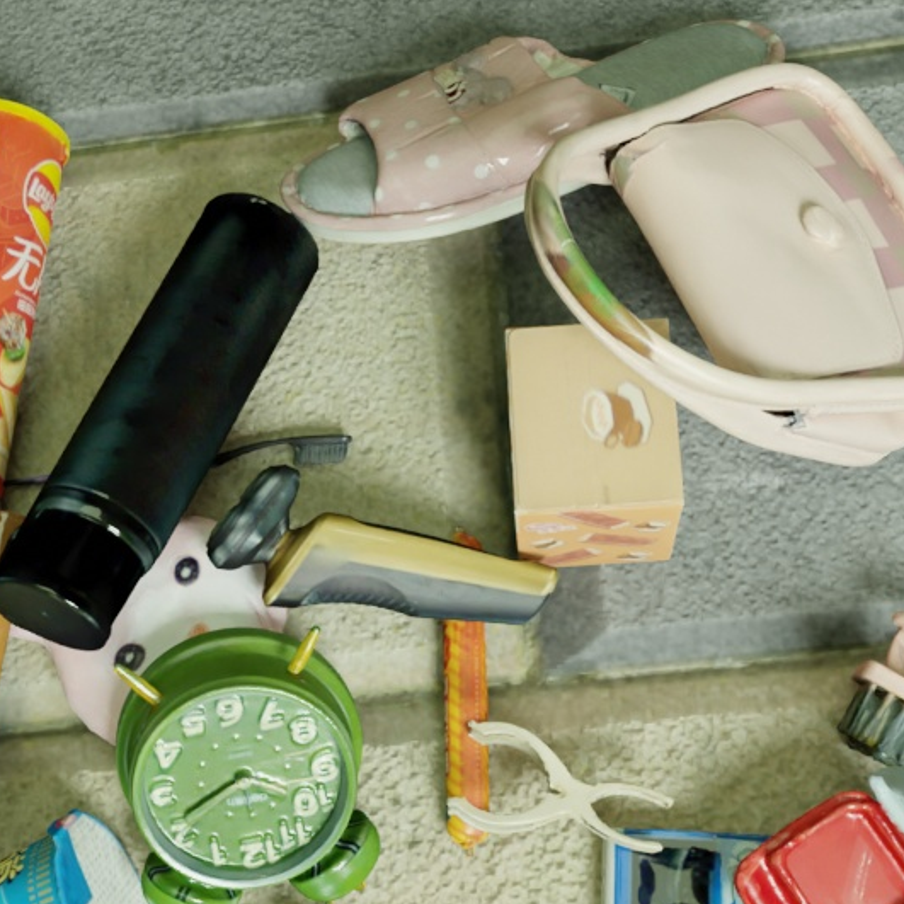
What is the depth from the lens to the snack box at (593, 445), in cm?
75.2
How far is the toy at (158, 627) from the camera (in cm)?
78.1
